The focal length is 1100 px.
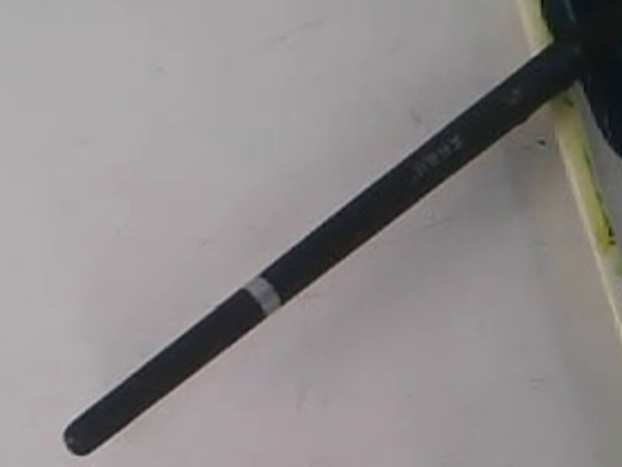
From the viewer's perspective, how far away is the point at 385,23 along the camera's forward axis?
0.304 meters

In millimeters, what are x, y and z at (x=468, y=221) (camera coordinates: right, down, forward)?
(42, -3, 301)

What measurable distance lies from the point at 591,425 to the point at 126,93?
152 mm

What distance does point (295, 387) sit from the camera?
0.287 metres

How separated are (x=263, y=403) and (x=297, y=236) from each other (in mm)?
45

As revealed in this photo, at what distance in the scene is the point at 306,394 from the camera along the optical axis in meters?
0.287

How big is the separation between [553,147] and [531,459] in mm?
85

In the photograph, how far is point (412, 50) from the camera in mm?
305

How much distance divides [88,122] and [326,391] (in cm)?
9.4

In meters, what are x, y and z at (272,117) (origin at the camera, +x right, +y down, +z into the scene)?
(-0.010, -0.031, 0.295)

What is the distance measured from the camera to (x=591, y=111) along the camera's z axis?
0.307 m

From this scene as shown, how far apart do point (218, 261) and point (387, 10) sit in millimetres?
83

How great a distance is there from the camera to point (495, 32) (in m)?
0.310

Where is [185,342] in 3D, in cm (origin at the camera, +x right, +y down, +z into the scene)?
(-2.9, 2.6, 25.6)

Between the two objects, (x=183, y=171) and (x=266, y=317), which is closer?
(x=266, y=317)

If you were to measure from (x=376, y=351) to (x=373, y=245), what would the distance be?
28 mm

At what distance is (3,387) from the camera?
272 mm

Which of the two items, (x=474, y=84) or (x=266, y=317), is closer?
(x=266, y=317)

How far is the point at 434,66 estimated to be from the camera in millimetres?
305

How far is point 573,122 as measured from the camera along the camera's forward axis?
0.299m
